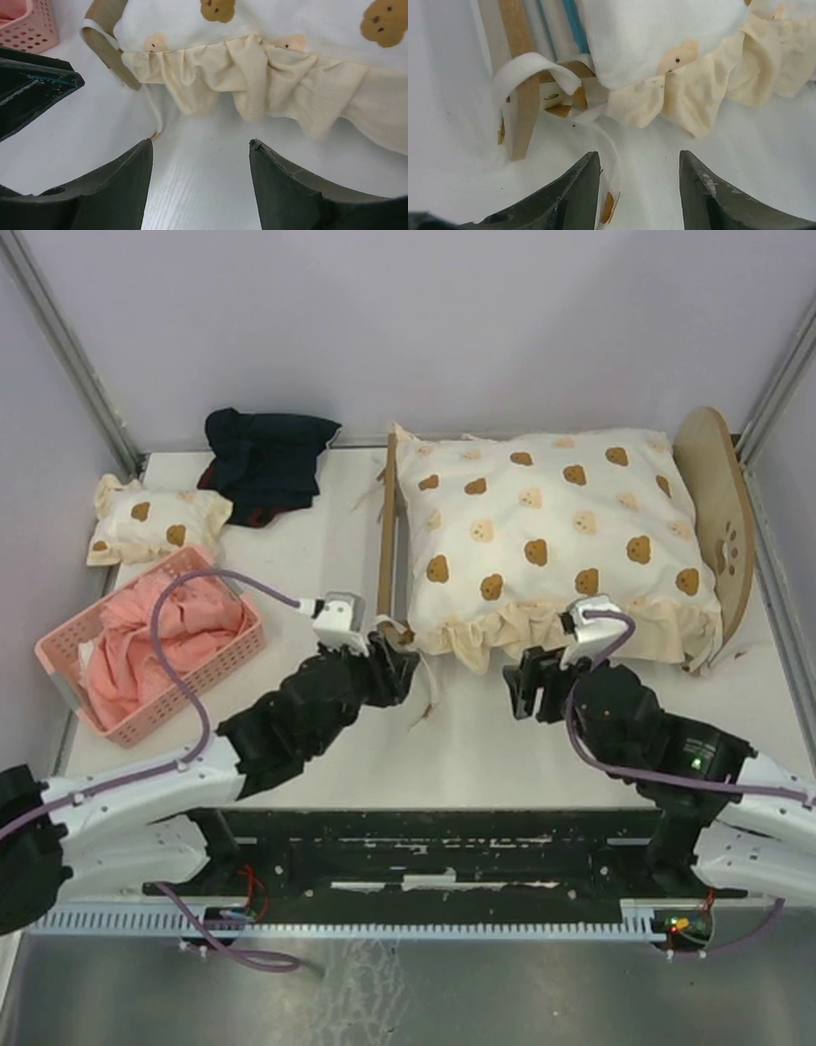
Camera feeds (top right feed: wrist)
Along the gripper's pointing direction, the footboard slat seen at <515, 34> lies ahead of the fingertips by 5.1 cm.
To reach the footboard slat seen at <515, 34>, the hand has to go left.
